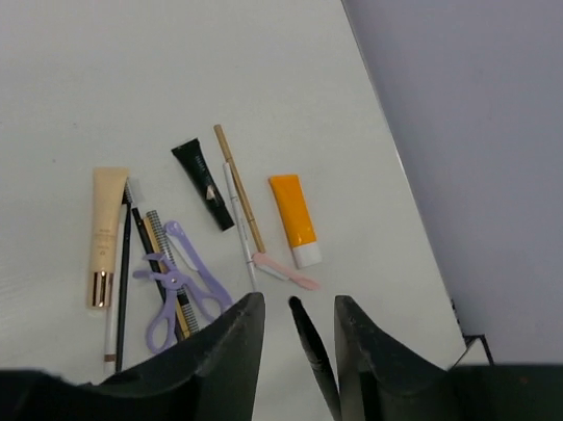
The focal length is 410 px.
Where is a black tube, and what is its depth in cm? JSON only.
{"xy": [189, 155], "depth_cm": 41.0}
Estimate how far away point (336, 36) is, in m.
0.639
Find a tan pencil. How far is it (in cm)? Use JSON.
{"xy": [218, 127], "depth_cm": 45.1}
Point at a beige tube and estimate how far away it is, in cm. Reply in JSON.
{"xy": [108, 179], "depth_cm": 35.4}
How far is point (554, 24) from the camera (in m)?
0.541
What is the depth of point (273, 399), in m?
0.441
